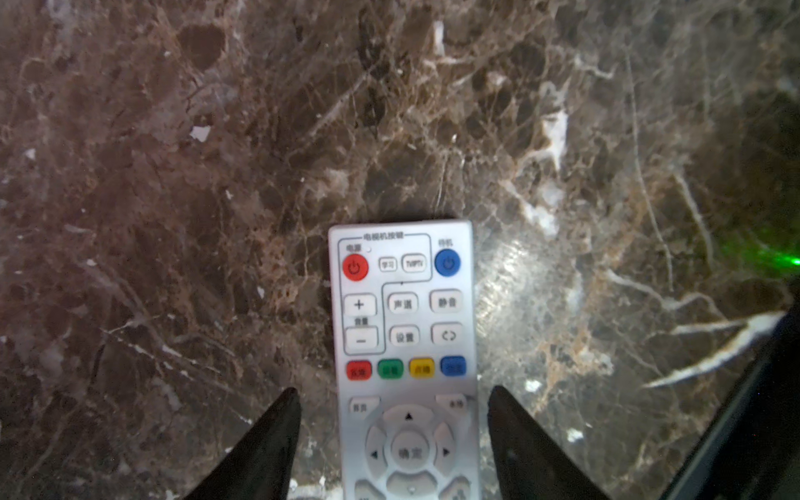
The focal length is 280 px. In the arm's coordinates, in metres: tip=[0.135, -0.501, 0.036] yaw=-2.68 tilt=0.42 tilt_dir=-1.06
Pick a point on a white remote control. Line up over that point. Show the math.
White remote control: at (404, 324)
Going straight down, the gripper lands at: (389, 397)
Gap right in the image ≈ 0.005 m
Gap up in the image ≈ 0.024 m
Image right, in the arm's axes = (cos(yaw), sin(yaw)) = (cos(-2.68), sin(-2.68)) = (-0.895, -0.445)
Image up, in the arm's axes = (-sin(yaw), cos(yaw)) = (0.445, -0.895)
Move = gap right × image right + gap up × image up = 0.005 × (-0.895, -0.445) + 0.024 × (0.445, -0.895) = (0.006, -0.024) m
New position = tip + move = (0.135, -0.501) + (0.006, -0.024) = (0.141, -0.525) m
Distance to move = √(0.006² + (-0.024)²) = 0.025 m
Lined up before the move (within 0.02 m)? 0.025 ≥ 0.02, so no
